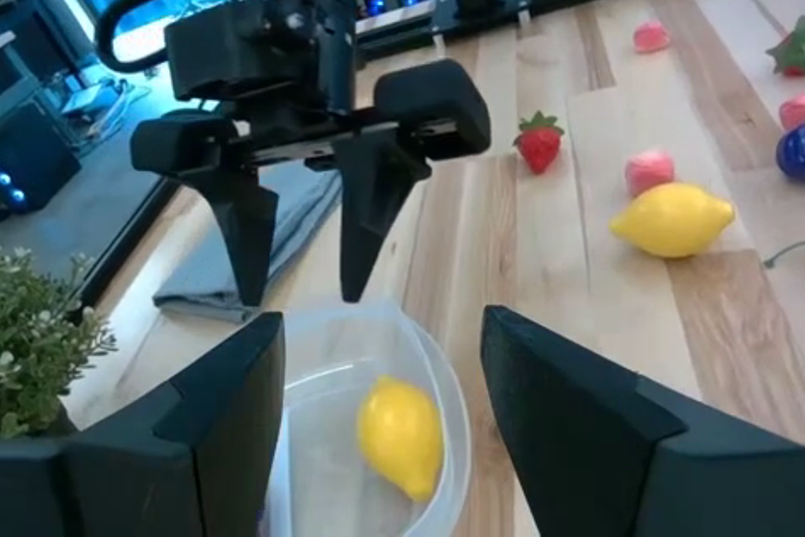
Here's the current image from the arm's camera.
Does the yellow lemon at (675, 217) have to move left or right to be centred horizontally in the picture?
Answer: Left
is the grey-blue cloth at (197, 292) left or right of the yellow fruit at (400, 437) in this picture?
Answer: Left
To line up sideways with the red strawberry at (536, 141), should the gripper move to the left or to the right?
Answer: Right
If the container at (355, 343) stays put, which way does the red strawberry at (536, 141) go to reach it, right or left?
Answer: Left
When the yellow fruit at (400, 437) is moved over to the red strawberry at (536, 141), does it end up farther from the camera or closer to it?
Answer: Farther
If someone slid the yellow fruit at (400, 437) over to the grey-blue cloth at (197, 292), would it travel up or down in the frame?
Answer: Up
